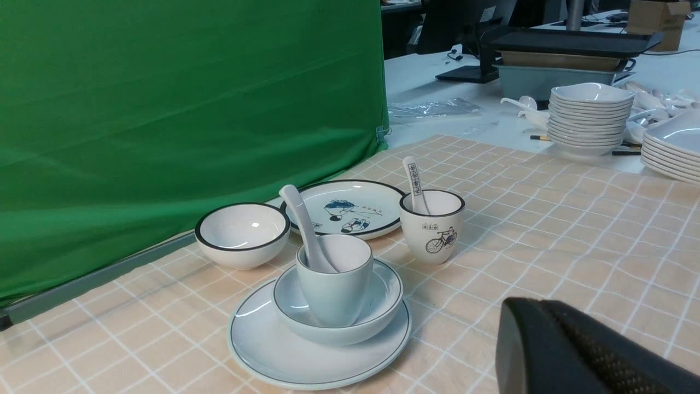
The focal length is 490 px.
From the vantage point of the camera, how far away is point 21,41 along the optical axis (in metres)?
0.521

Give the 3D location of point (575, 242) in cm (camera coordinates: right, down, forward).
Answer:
(28.9, 5.1, 64.2)

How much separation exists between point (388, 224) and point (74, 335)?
14.89 inches

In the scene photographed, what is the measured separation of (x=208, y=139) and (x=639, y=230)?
60.1 cm

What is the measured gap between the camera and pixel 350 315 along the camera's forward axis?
469 mm

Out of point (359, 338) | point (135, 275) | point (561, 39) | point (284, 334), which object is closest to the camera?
point (359, 338)

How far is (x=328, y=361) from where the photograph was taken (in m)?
0.448

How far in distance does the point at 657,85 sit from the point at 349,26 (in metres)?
1.007

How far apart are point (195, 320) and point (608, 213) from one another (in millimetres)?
572

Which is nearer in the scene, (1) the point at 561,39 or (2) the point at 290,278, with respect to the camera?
(2) the point at 290,278

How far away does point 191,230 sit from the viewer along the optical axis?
70.8 cm

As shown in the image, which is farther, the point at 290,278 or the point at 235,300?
the point at 235,300

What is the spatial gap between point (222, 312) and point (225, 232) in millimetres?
123

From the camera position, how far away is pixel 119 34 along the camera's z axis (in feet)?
1.927

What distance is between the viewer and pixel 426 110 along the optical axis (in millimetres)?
1258

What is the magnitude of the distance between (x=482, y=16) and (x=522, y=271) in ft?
4.036

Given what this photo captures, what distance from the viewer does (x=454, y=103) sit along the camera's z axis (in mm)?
1302

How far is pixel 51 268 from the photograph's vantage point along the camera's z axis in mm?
586

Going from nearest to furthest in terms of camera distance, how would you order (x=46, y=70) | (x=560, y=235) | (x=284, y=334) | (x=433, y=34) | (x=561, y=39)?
1. (x=284, y=334)
2. (x=46, y=70)
3. (x=560, y=235)
4. (x=561, y=39)
5. (x=433, y=34)

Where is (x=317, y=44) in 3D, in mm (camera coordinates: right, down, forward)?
(-56, -258, 802)

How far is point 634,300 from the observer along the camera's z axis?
0.526 m

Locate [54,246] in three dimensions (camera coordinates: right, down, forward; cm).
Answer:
(-34.9, 5.1, 58.4)
